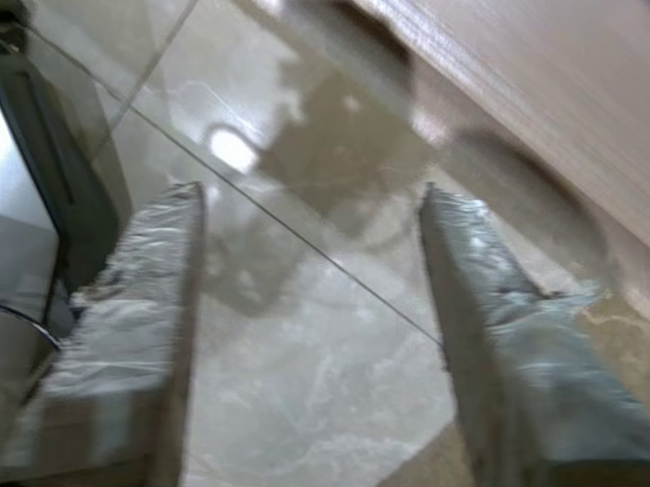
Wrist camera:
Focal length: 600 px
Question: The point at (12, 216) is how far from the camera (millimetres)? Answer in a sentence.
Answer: The point at (12, 216) is at a depth of 473 millimetres.

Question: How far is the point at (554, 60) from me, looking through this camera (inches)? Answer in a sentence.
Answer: The point at (554, 60) lies at roughly 14.6 inches from the camera.

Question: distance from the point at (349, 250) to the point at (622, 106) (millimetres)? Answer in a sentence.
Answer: The estimated distance from the point at (622, 106) to the point at (349, 250) is 370 millimetres.

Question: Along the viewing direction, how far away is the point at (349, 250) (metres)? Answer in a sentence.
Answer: Relative to the camera, the point at (349, 250) sits at a depth of 0.706 metres.

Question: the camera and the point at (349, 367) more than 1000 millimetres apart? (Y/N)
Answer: N

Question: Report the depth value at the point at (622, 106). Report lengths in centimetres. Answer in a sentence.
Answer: The range from the camera to the point at (622, 106) is 38.2 centimetres.

